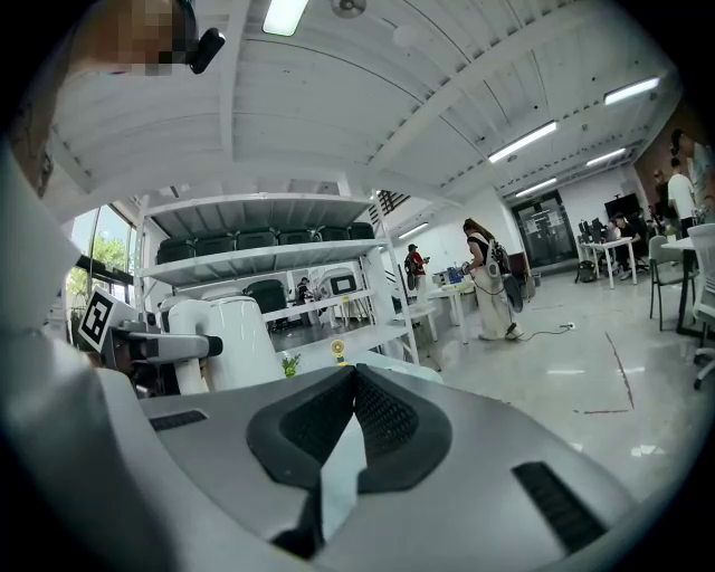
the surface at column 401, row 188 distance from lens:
289 cm
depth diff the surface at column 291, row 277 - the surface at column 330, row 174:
435 cm
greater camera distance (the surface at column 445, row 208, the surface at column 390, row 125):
the surface at column 445, row 208
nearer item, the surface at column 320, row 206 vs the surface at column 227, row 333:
the surface at column 227, row 333
